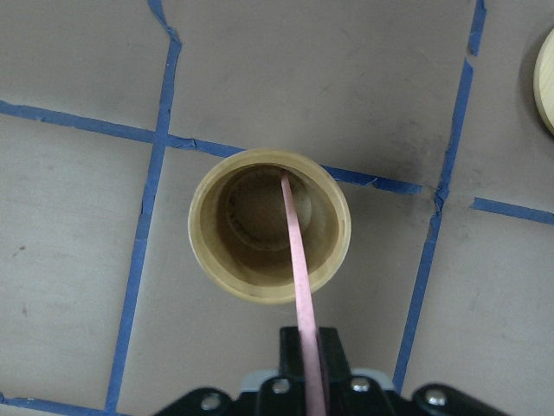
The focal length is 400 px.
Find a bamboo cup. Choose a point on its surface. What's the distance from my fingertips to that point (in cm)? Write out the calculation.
Where the fingertips would meet: at (309, 355), depth ≈ 16.0 cm
Bamboo cup: at (213, 259), depth ≈ 21.8 cm
Forward = object depth - fingertip depth = 21.8 - 16.0 = 5.8 cm
Right of the fingertips ≈ -4.8 cm
Down from the fingertips ≈ -3.0 cm
Distance = √(forward² + right² + down²) = √(5.8² + (-4.8)² + (-3.0)²) = 8.1 cm
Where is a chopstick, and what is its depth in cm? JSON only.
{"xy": [298, 259], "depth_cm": 20.0}
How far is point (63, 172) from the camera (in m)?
0.324
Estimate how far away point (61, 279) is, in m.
0.330
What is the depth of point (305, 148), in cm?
33.0
